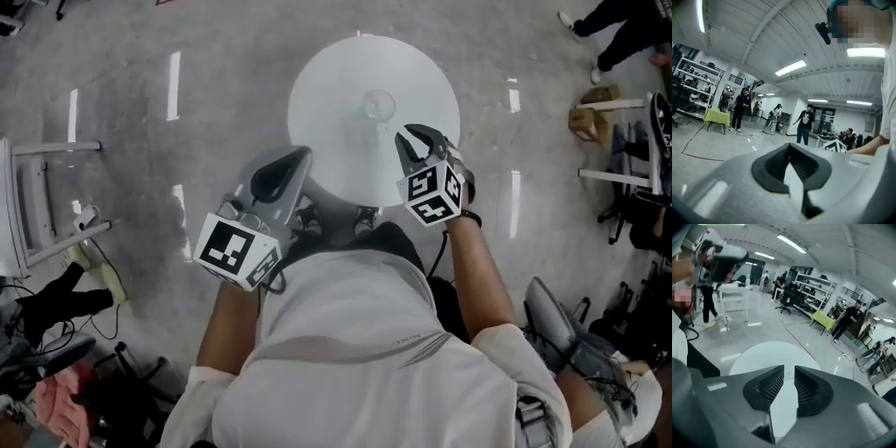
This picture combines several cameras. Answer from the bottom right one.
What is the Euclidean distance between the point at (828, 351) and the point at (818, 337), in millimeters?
Around 578 mm, point to point.
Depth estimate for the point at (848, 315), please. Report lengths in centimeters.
Around 156.5 cm.
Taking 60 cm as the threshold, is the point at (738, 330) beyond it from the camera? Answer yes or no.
Yes.
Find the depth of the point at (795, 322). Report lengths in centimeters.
Estimated at 225.8 cm.
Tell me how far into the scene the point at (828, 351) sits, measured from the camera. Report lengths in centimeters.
I'd say 163.2 cm.
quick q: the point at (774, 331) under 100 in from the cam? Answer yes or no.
Yes.
